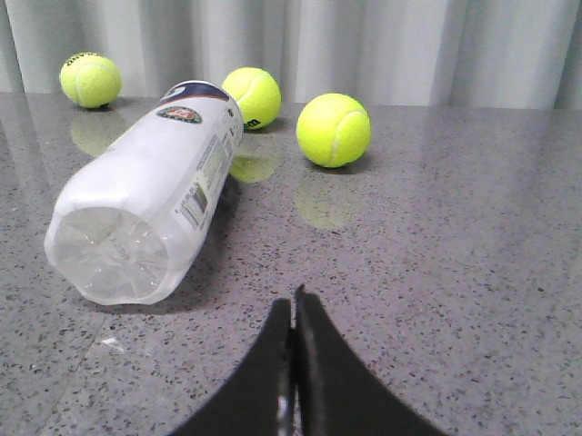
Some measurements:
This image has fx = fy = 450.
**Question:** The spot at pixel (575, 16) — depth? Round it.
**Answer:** Roughly 58 centimetres from the viewpoint.

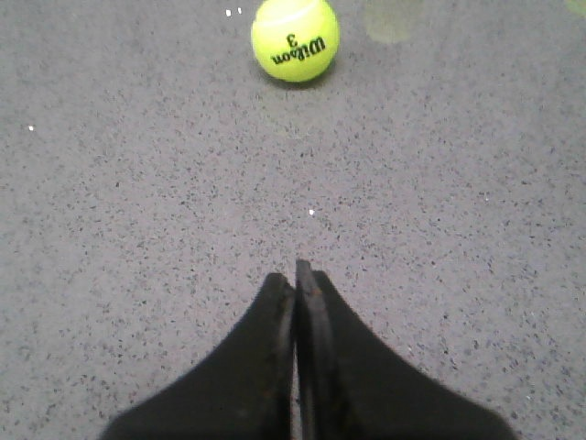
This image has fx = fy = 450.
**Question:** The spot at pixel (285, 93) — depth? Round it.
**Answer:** Roughly 36 centimetres from the viewpoint.

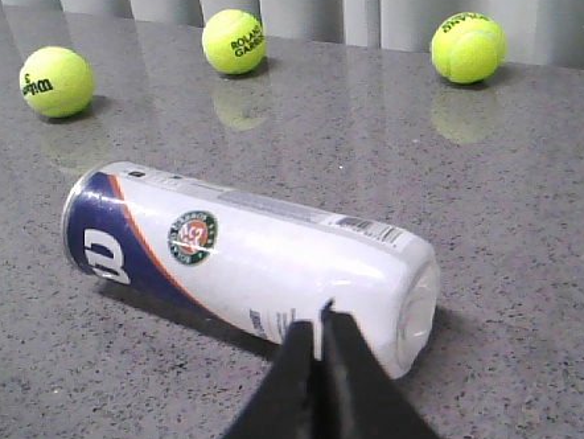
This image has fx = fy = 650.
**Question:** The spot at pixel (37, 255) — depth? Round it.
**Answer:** Roughly 45 centimetres from the viewpoint.

